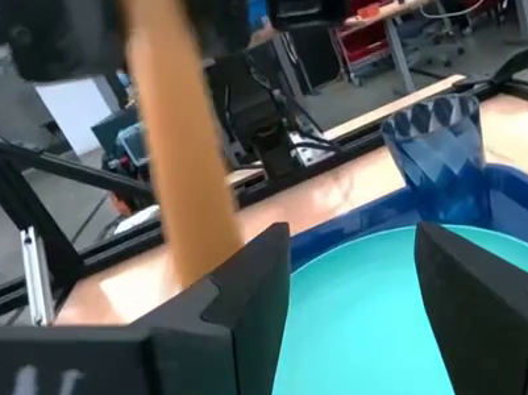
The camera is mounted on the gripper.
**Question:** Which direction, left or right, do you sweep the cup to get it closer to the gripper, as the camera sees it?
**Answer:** Left

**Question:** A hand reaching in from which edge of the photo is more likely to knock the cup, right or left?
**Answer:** Right

